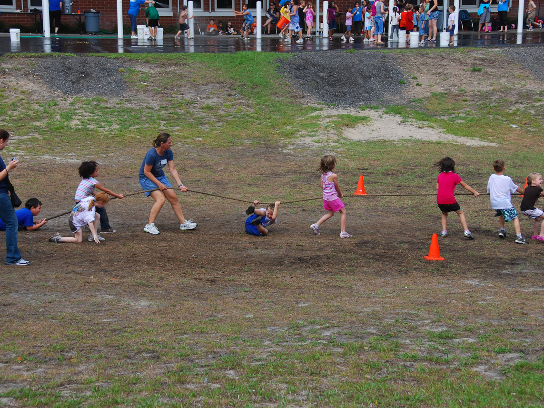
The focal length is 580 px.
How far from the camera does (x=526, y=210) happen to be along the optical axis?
29.9 feet

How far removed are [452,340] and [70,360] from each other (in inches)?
126

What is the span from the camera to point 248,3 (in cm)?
3470

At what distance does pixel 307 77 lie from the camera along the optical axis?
21.2m

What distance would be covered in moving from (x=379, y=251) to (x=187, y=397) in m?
4.86

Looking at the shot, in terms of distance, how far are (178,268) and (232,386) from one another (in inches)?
129

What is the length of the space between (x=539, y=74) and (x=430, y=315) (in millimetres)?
18613

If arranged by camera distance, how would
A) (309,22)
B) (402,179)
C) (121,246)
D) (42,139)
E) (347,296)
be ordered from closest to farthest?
(347,296) → (121,246) → (402,179) → (42,139) → (309,22)

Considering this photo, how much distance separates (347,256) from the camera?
8.04m

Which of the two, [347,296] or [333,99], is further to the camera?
[333,99]

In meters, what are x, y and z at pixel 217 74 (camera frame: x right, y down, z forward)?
(-2.01, -4.73, 21.11)

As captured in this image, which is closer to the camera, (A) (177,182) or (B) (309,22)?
(A) (177,182)

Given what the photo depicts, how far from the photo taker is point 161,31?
26538mm

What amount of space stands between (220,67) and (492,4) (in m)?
21.1

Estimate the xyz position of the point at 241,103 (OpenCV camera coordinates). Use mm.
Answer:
(-1051, -3424, 19531)

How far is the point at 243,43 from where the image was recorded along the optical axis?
88.1 ft

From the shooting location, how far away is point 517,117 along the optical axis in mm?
18659

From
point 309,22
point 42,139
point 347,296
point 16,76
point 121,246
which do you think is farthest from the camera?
point 309,22

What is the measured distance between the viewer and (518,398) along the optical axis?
3.97 m

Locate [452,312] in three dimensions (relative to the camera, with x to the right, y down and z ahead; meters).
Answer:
(1.80, 1.08, 5.79)

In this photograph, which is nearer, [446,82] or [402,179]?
[402,179]

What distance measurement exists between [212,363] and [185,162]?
34.1 feet

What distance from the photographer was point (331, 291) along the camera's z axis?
6541 millimetres
